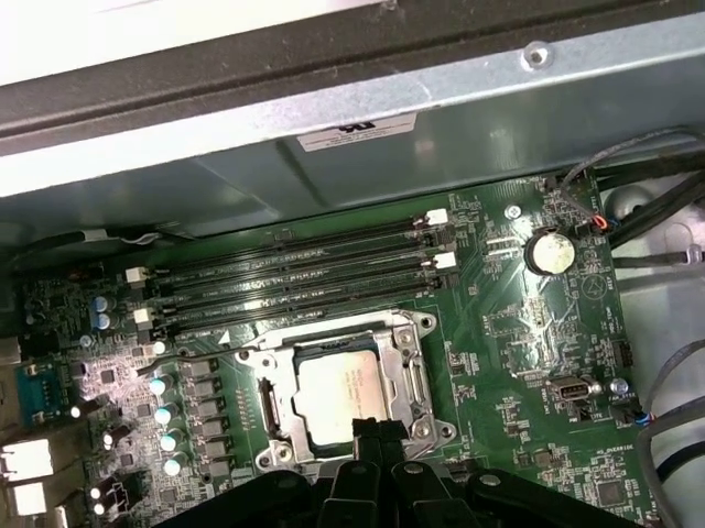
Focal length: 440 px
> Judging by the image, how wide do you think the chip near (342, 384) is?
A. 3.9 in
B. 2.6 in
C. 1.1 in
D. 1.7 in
D
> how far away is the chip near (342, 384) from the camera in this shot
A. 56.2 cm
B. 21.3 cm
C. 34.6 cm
B
